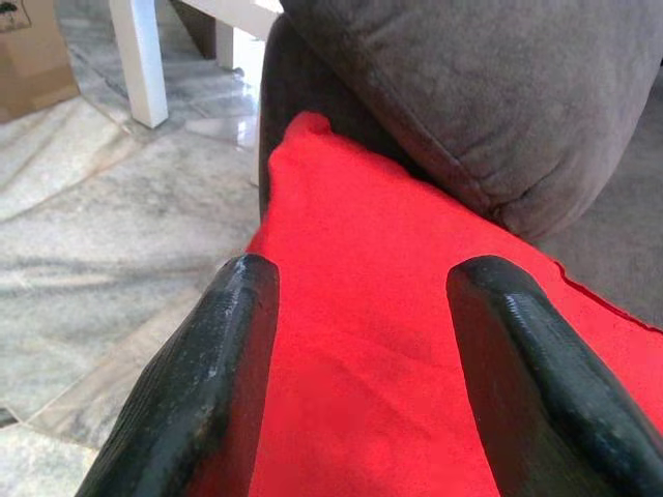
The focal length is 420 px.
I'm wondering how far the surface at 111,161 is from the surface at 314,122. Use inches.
25.0
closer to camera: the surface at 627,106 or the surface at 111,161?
surface at 627,106
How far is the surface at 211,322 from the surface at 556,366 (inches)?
2.1
